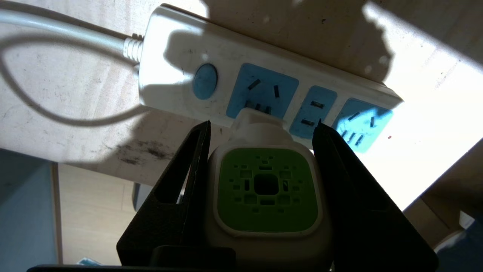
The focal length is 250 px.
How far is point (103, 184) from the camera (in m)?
1.235
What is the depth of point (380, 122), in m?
0.168
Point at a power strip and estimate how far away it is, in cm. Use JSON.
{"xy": [213, 72], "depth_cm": 14.6}
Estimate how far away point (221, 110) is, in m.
0.157
